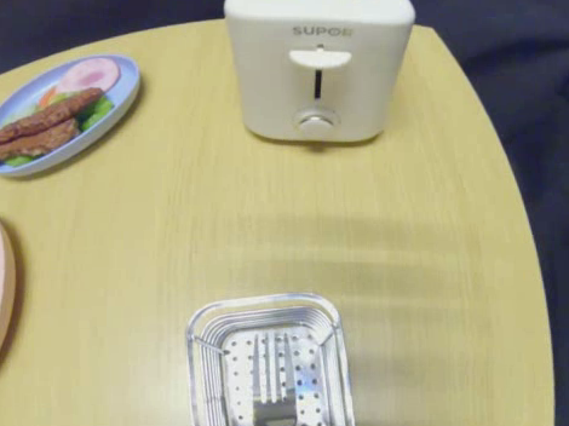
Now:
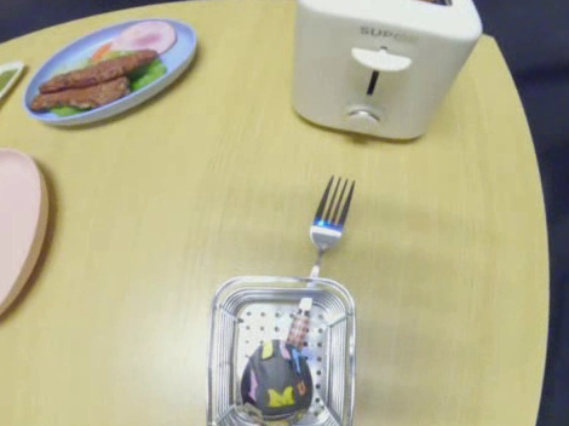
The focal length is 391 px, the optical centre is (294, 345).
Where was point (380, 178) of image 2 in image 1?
[345, 184]
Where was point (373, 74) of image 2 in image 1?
[316, 74]
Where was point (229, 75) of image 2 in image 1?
[176, 103]
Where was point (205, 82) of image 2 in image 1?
[153, 114]
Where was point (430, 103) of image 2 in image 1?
[380, 97]
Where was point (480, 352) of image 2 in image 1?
[481, 347]
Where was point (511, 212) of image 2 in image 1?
[484, 198]
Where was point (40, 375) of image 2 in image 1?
out of view
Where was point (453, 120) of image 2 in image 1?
[408, 113]
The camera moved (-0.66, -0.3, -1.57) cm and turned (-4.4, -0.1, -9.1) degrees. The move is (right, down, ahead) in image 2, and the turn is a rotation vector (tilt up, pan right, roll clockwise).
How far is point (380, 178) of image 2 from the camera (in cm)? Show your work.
Same point in image 1: (345, 184)
Lens distortion: too large to triangulate
Depth by eye ≈ 30.9 cm
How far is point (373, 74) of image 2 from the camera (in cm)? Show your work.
Same point in image 1: (316, 74)
Lens distortion: too large to triangulate
Depth by eye ≈ 20.2 cm
